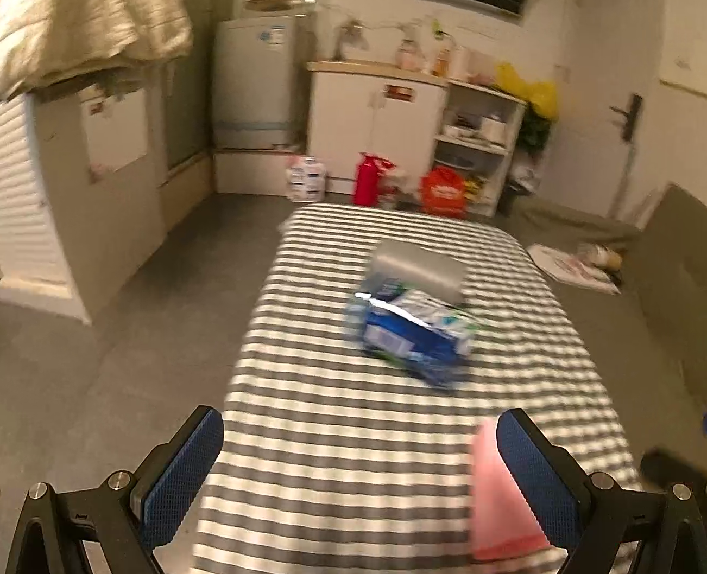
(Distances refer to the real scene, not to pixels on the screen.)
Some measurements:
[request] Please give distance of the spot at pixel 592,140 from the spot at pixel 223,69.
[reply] about 200.9 centimetres
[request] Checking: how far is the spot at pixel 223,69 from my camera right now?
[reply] about 143.6 centimetres
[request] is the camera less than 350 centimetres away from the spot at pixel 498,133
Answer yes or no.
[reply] yes
